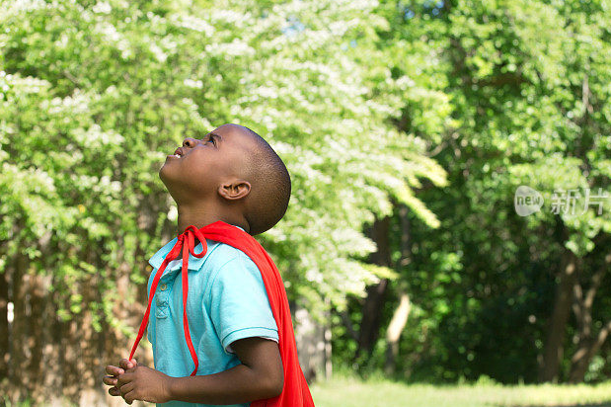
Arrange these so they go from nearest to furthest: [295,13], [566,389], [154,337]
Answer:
[154,337]
[295,13]
[566,389]

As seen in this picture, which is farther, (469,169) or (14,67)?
(469,169)

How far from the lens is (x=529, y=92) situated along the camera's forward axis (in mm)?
14185

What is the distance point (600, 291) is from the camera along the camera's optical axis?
19.0 meters

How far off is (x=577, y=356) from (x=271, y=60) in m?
11.8

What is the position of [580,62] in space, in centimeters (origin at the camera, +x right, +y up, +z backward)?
(443, 227, -1347)

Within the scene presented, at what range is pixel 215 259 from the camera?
2.11 metres

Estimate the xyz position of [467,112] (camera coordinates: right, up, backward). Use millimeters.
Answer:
(2932, 1654, -15236)

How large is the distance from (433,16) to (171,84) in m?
8.55

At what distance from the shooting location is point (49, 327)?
33.5ft

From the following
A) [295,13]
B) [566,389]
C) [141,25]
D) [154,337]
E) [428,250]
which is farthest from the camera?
[428,250]

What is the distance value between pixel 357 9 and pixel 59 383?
5.84 metres

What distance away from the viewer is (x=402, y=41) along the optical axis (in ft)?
48.5

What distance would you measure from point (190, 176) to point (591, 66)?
12.3 meters

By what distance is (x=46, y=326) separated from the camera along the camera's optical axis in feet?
33.4

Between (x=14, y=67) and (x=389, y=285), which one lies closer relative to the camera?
(x=14, y=67)

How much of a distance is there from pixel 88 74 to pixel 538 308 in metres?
13.4

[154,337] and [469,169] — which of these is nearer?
[154,337]

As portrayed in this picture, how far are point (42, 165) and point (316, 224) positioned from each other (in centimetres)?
335

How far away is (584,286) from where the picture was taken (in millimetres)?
18729

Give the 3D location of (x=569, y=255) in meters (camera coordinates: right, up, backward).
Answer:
(5.41, -1.06, -17.20)

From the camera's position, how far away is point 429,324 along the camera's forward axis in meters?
21.9

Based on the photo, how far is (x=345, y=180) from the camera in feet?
34.2
